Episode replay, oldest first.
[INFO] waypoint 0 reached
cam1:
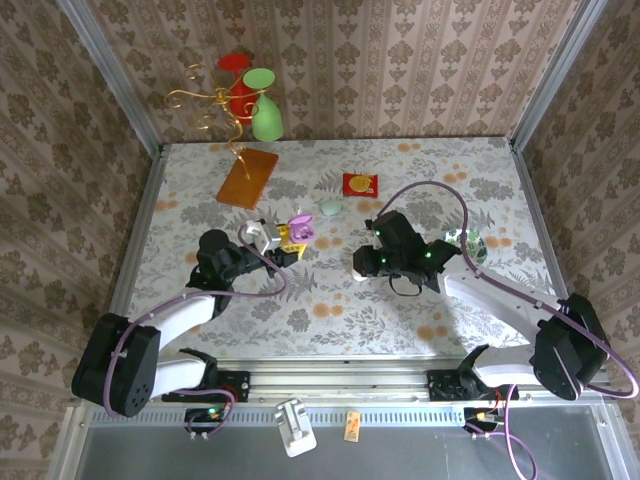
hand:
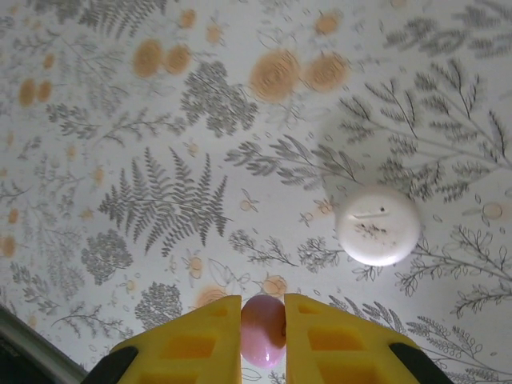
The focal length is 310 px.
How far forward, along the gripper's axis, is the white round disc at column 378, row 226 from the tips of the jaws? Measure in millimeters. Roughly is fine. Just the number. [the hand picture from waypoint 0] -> 87
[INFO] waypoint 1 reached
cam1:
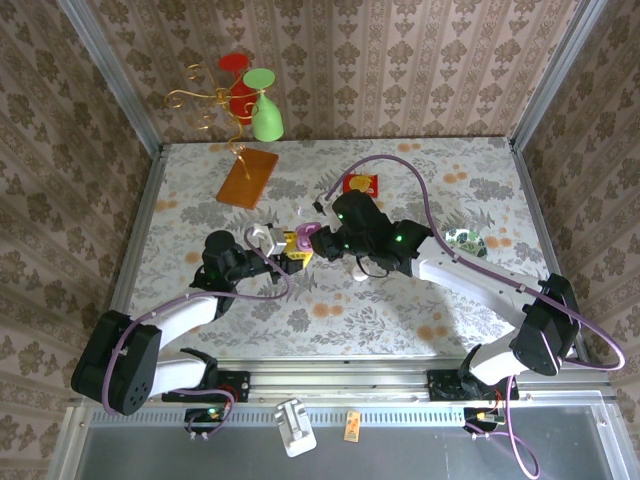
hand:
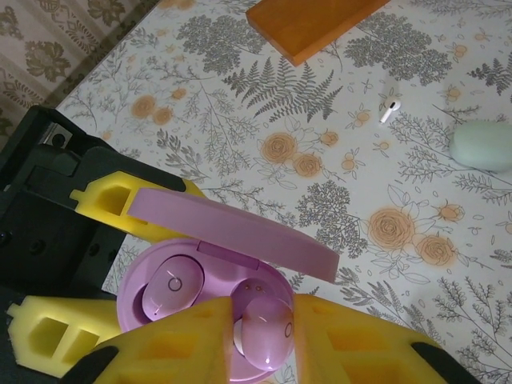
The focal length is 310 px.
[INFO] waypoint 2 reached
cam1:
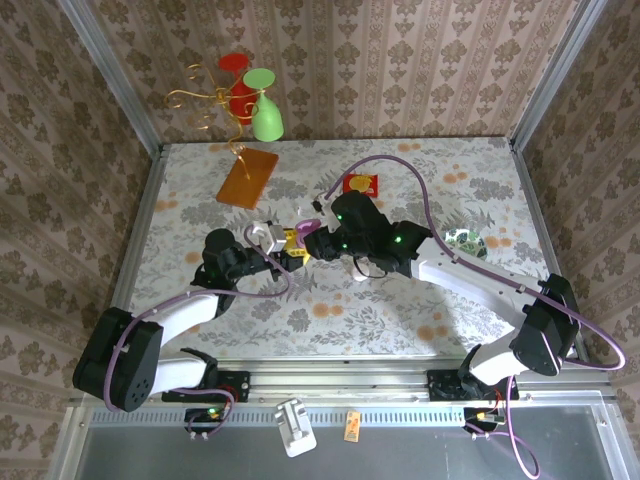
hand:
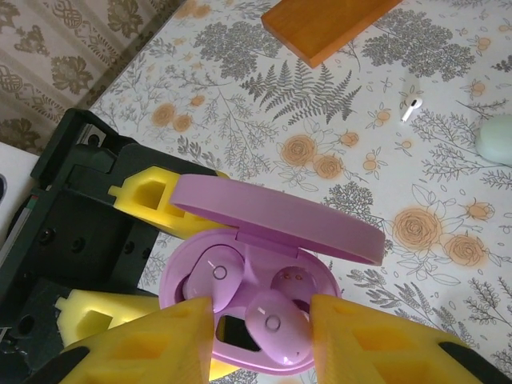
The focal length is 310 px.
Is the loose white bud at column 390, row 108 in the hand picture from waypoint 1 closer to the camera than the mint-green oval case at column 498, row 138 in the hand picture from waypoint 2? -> nope
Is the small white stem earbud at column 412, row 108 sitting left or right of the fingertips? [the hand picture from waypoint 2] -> right
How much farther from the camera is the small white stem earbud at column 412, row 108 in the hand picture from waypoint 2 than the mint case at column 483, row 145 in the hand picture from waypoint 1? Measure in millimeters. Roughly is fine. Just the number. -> 46
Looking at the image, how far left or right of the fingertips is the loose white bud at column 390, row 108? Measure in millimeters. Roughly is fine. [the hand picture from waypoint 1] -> 140 right
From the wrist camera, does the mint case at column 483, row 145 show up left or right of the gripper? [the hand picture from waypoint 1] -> right
